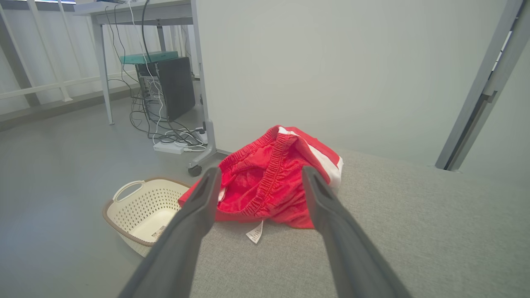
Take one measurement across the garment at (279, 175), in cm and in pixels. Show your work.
Actual span: about 13.1 cm
Endpoints: (275, 221), (284, 127)
Span in the image = sqrt((284 - 275)^2 + (221 - 127)^2) = 94 px
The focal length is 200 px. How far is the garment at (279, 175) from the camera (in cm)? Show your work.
Distance = focal length * actual span / span in the image = 200 * 13.1 / 94 = 27.9 cm
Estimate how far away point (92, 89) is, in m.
1.665
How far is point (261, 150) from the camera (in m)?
0.300
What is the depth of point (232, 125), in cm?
100.8
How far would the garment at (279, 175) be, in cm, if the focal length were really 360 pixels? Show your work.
Distance = focal length * actual span / span in the image = 360 * 13.1 / 94 = 50.2 cm
